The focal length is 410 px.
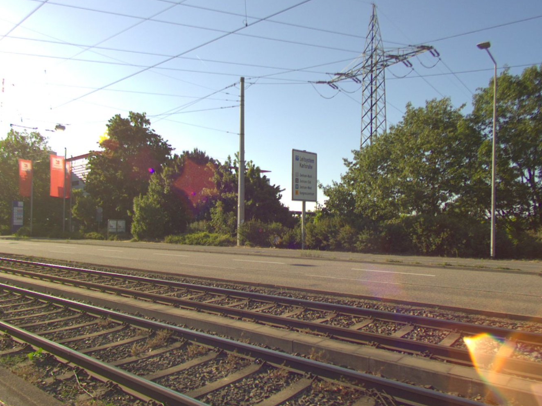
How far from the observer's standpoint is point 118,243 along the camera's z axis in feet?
111

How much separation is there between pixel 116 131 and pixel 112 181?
5435 mm

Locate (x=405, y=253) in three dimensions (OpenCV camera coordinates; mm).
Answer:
(6721, 2504, 21150)

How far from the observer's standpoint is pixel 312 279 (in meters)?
11.5

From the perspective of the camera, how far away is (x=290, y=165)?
78.9 ft

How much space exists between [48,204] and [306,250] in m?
48.0

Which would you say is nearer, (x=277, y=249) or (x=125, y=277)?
(x=125, y=277)

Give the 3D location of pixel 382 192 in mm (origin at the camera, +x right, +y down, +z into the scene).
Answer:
(6893, -599, 26362)

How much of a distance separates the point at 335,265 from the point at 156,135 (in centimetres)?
3682

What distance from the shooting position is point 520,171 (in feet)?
79.1

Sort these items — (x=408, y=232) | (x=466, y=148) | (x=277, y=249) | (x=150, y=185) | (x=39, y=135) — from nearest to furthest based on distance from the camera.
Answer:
(x=408, y=232) → (x=277, y=249) → (x=466, y=148) → (x=150, y=185) → (x=39, y=135)

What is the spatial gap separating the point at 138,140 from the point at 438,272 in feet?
129

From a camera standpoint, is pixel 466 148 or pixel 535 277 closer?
pixel 535 277

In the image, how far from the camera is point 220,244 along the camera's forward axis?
2815cm

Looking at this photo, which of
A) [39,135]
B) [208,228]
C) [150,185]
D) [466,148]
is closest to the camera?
[466,148]

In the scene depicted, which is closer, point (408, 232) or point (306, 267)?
point (306, 267)

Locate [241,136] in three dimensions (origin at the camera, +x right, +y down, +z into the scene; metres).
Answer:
(-2.09, -4.45, 28.32)

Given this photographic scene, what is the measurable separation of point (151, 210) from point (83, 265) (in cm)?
1956

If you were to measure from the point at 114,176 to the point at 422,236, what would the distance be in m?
34.6

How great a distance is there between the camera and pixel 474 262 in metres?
17.3

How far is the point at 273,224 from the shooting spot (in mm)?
27577

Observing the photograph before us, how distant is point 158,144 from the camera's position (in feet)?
156

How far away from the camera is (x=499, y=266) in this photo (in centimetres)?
1587
